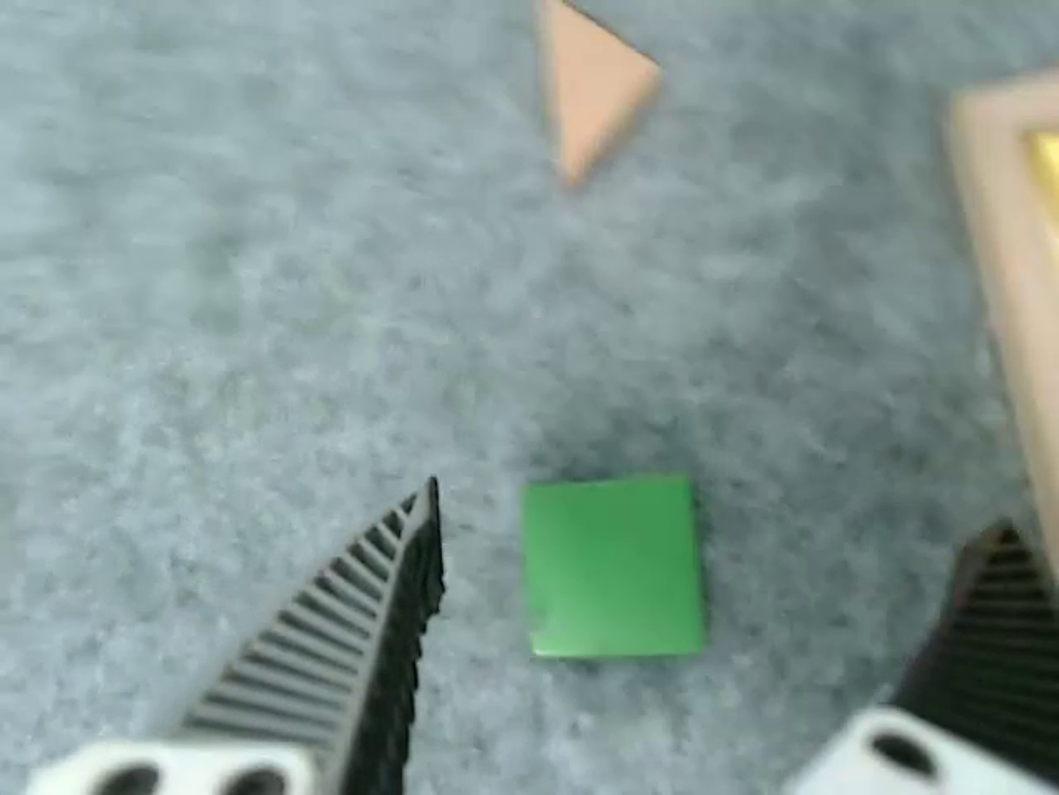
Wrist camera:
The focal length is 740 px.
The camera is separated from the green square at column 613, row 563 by 15 centimeters.
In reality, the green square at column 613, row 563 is 4 centimeters wide.
